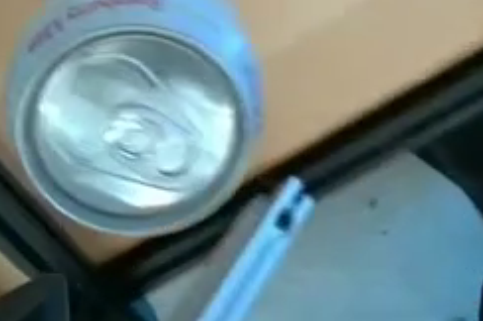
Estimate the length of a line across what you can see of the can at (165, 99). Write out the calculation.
Actual span ≈ 6.3 cm
Opposite edges: (38, 15), (248, 153)
Span in the image = √((248 - 38)² + (153 - 15)²) = 251 px
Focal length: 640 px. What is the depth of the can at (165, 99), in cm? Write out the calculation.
Depth = focal length · actual span / span in the image = 640 · 6.3 / 251 = 16.1 cm
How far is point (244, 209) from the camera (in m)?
0.295
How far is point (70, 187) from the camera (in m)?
0.169
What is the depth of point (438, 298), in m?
1.287
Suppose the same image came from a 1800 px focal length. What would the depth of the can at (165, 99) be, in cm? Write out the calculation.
Depth = focal length · actual span / span in the image = 1800 · 6.3 / 251 = 45.2 cm
